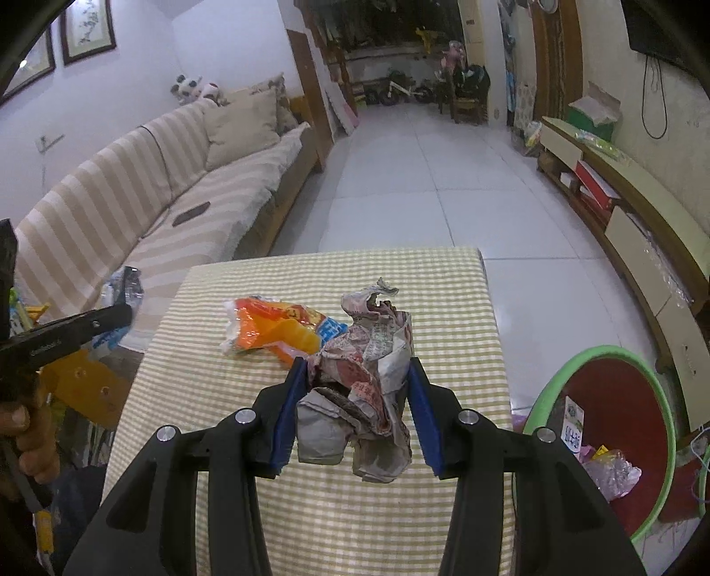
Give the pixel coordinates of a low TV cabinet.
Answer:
(644, 231)

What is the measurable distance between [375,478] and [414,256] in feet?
1.141

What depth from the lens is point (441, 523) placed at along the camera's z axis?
0.579 ft

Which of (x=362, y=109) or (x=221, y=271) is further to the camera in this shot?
(x=362, y=109)

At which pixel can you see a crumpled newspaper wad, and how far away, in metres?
(368, 381), 0.099 metres

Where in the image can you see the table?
[444, 319]

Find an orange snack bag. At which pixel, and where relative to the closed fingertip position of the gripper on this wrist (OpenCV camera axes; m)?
(275, 332), offset (-0.080, -0.003, 0.129)

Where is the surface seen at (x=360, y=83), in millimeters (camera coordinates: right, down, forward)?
(79, -3358, 3284)

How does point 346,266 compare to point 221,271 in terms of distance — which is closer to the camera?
point 346,266

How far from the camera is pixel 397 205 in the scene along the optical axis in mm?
1345

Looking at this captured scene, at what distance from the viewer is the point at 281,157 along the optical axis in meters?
1.129

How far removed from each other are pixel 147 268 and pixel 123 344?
1.007ft

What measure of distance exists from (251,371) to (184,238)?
0.659 m

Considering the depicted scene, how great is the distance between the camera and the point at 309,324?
0.295m

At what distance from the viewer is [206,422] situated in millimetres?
281

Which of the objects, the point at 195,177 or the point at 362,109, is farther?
the point at 362,109

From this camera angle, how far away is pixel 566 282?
2.743 ft

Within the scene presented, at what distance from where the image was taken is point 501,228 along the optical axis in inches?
43.32

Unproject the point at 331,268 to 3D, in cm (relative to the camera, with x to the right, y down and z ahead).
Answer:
(-3.7, -4.6, 41.8)

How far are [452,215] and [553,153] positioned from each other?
871 millimetres

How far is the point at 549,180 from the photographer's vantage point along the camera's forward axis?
4.393ft
